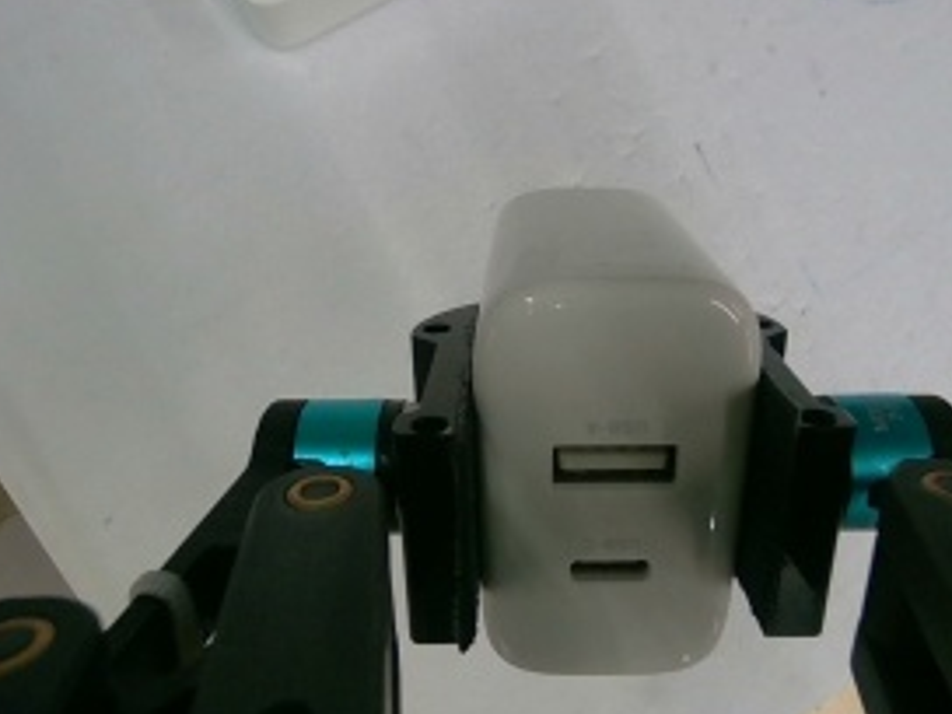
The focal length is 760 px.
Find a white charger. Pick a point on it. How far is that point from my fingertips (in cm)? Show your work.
Where the fingertips would meet: pixel (577, 414), depth ≈ 11.2 cm
White charger: pixel (617, 330), depth ≈ 8.4 cm
Ahead = object depth - fingertip depth = 8.4 - 11.2 = -2.8 cm
Right of the fingertips ≈ 0.2 cm
Down from the fingertips ≈ -1.1 cm
Straight-line distance = sqrt(ahead^2 + right^2 + down^2) = sqrt((-2.8)^2 + 0.2^2 + (-1.1)^2) = 3.0 cm
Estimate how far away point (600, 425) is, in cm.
8.8
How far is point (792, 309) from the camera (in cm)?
25.5
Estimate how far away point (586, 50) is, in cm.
24.5
